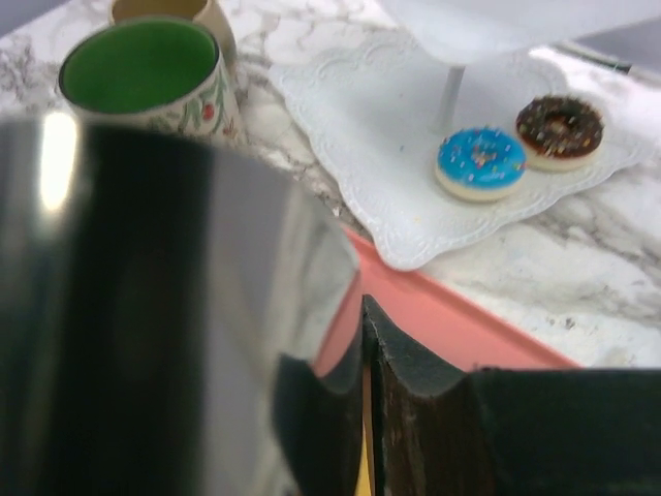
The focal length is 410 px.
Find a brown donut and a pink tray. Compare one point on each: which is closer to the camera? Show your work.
Brown donut: at (559, 126), depth ≈ 32.8 cm
Pink tray: at (462, 333), depth ≈ 26.9 cm
Compare the depths: 26.9 < 32.8
Answer: pink tray
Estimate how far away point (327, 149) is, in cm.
35.1
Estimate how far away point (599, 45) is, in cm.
42.6
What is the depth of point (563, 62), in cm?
41.5
